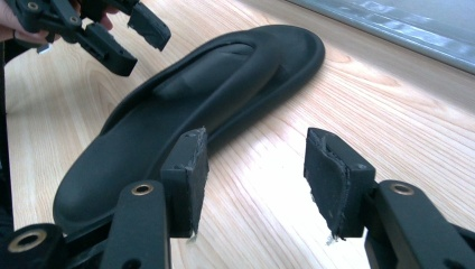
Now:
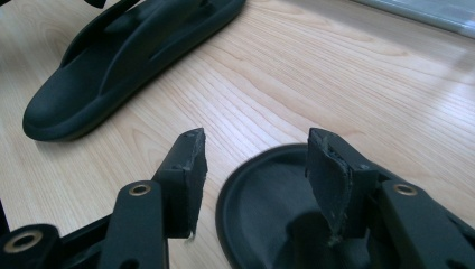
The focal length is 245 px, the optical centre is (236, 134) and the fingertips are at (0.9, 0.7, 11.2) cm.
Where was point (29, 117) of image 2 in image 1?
[60, 204]
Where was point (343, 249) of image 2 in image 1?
out of view
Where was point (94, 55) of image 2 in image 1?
[138, 120]
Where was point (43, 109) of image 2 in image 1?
[76, 193]
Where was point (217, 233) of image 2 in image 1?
out of view
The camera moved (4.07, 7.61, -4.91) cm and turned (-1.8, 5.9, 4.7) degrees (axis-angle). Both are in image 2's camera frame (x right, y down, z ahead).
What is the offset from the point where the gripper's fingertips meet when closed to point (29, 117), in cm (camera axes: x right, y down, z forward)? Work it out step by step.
In image 1: (60, 204)
Lens distortion: small
Without the rotation = (60, 204) rotated by (1.8, -5.9, -4.7) degrees = (27, 217)
Shift in y = 217 − 117 = 100 px
Pixels from centre = 217 − 134 = 83 px
Depth = (focal length × move down − pixels from centre × move ahead) / shift = (245 × 7.61 − 83 × (-4.91)) / 100 = (1864.45 − (-407.53)) / 100 = 2271.98 / 100 = 22.7 cm
Right of the camera ≈ -19.5 cm
Down from the camera ≈ -1.6 cm
From the fingertips = (right, down, depth) − fingertips = (-19.5, -1.6, 22.7) − (0.9, 0.7, 11.2) = (-20.4, -2.3, 11.5) cm
Between the fingers? no
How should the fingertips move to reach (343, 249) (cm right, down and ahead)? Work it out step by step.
In image 1: out of view, so can't triangulate
Estimated depth ≈ 12.7 cm
Right of the camera = (x − centre x) × depth / focal length = (343 − 236) × 12.7 / 245 = 5.5 cm
Down from the camera = (y − centre y) × depth / focal length = (249 − 134) × 12.7 / 245 = 6.0 cm
From the fingertips = (right, down, depth) − fingertips = (5.5, 6.0, 12.7) − (0.9, 0.7, 11.2) = (4.6, 5.3, 1.5) cm
Between the fingers? no
